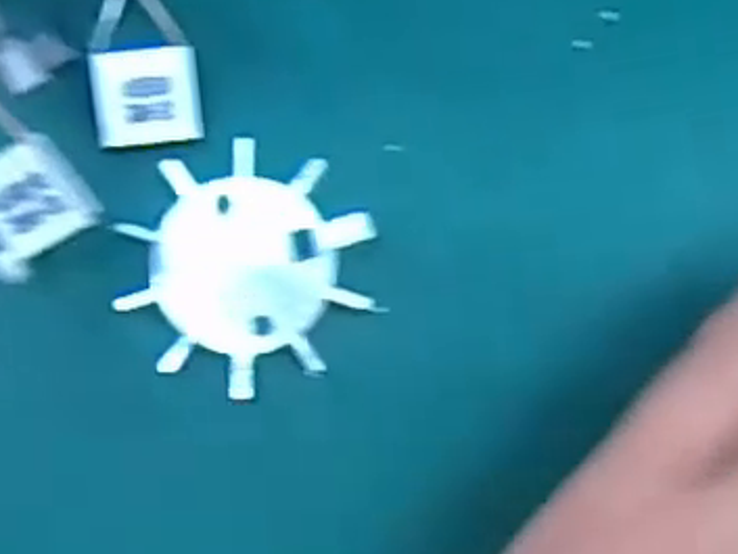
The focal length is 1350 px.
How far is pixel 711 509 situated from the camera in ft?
0.53

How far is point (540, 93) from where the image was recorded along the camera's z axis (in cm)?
23.0

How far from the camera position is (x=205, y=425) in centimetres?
22.1

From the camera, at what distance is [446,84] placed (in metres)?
0.23

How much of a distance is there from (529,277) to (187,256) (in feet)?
0.19

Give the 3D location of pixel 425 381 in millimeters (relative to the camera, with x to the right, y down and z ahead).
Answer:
(9, 17, 222)

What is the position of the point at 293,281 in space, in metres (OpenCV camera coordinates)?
(-0.012, 0.001, 0.219)

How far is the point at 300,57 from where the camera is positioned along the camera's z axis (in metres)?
0.23

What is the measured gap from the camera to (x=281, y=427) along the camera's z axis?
21.9 centimetres

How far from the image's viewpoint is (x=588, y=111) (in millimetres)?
229

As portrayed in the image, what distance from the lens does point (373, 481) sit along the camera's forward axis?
220 millimetres

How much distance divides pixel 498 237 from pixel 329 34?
0.04m

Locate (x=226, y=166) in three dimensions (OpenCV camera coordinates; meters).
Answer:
(-0.024, -0.018, 0.225)

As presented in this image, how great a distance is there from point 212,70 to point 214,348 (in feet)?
0.15

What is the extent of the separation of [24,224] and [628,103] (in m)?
0.10

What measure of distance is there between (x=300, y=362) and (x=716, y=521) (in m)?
0.08

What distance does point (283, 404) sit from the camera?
0.716 ft

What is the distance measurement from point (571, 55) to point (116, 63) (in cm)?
7.6
